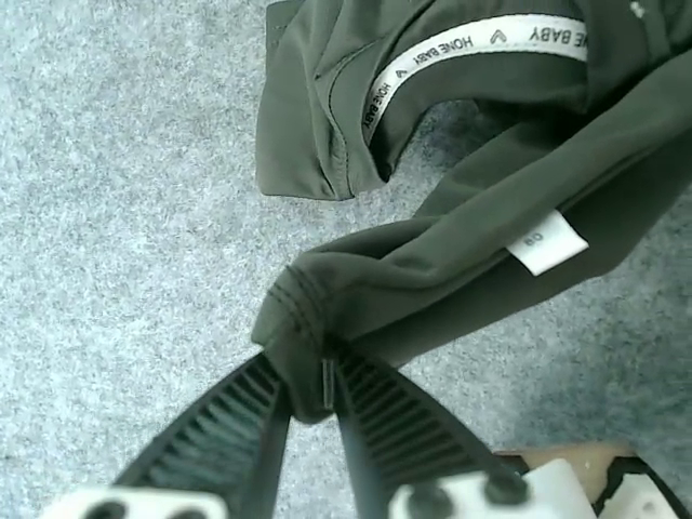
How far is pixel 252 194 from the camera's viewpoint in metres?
0.239

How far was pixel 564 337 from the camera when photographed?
221 millimetres

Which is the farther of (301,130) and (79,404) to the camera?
(79,404)

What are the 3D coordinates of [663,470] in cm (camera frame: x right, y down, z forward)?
(14.4, 9.5, 21.9)

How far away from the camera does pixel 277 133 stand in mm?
218

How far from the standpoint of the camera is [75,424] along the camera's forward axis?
27.7 centimetres

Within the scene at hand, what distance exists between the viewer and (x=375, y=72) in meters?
0.184

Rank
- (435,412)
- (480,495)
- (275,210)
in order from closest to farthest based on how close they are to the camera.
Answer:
(480,495) → (435,412) → (275,210)

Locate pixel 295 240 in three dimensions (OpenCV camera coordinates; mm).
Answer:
(-24, -10, 238)

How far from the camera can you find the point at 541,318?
22.1 cm

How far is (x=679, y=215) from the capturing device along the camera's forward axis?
205 mm

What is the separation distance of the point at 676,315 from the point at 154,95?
26.0 centimetres

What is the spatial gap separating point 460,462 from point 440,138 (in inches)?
6.40

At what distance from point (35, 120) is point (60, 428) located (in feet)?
0.561

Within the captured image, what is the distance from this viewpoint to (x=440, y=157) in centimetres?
22.0

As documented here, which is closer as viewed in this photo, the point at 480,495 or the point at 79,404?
the point at 480,495

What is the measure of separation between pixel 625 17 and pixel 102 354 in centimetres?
27.6

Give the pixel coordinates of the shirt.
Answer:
(466, 249)
